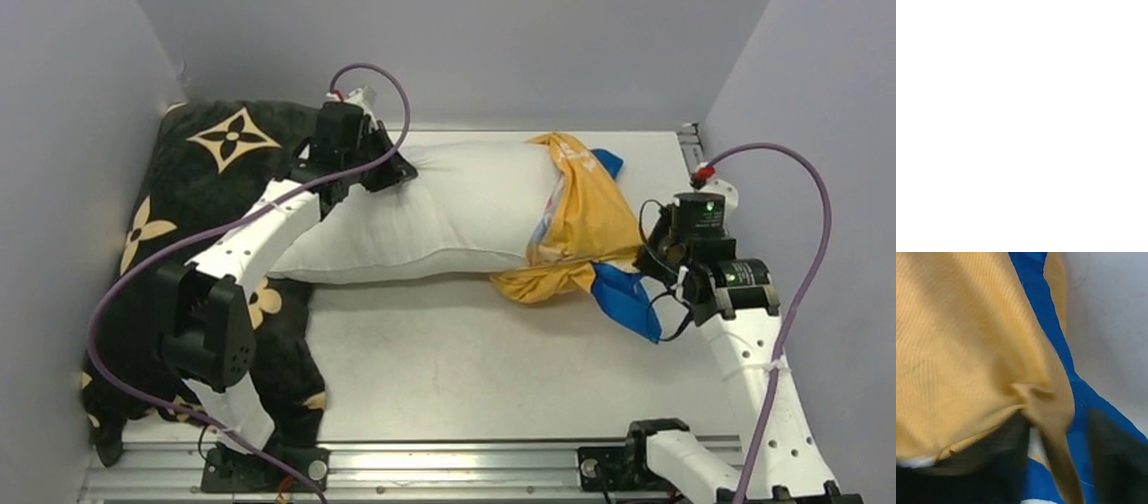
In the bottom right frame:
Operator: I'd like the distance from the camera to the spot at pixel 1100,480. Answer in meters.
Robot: ~0.097 m
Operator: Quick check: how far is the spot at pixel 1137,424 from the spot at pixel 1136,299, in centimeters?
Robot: ~15.9 cm
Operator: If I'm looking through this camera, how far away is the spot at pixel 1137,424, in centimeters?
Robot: ~33.5 cm
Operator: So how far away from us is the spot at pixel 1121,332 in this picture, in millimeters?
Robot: ~336 mm
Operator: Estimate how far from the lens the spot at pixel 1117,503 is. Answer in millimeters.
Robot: ~71 mm
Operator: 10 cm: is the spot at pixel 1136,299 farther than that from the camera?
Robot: yes
